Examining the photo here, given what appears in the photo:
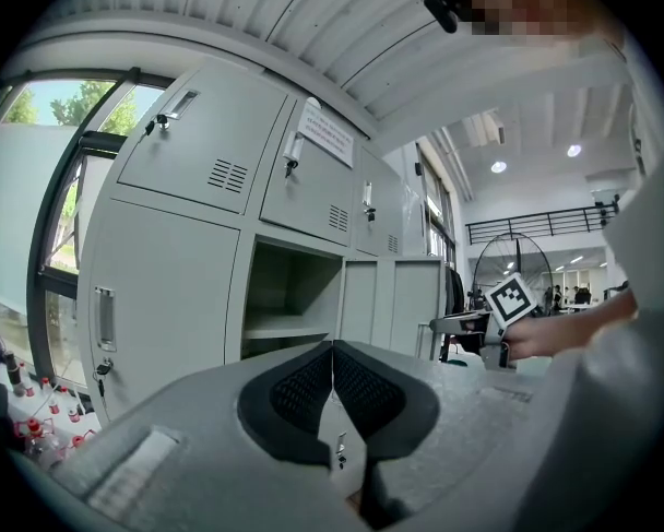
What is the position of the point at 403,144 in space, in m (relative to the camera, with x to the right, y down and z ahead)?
(0.688, -1.169, 1.288)

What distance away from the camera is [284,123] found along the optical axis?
1.133 feet

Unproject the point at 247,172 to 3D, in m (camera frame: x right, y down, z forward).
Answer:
(-0.179, -0.197, 0.296)

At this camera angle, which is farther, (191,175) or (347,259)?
(347,259)

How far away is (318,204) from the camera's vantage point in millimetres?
403

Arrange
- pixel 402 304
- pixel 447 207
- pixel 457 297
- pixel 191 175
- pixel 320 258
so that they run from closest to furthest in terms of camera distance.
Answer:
pixel 191 175, pixel 402 304, pixel 320 258, pixel 457 297, pixel 447 207

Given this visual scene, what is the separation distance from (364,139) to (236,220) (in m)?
1.580

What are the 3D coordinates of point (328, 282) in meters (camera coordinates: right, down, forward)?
(-0.013, 0.053, 0.532)

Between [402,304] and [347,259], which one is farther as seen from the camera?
[347,259]

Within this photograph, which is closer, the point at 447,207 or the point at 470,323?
the point at 470,323

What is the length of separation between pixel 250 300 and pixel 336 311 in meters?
0.387

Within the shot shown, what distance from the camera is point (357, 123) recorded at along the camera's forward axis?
1191mm

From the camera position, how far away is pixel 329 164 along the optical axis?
1.412 feet

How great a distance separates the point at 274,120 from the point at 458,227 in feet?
20.674

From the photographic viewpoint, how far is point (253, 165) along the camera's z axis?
30.5 centimetres

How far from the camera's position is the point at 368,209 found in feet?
1.735

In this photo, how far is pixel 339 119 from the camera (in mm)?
1122

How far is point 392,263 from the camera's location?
1.285ft

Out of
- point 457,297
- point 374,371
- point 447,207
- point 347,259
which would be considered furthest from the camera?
point 447,207

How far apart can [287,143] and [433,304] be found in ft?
1.706

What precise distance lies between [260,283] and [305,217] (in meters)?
0.429

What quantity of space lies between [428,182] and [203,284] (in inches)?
182.90

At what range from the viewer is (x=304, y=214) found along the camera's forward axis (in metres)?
0.377
